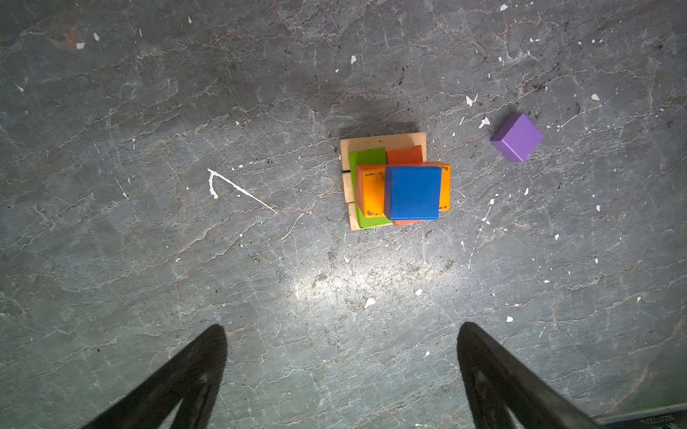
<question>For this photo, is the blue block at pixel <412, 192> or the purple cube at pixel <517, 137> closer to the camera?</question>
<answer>the blue block</answer>
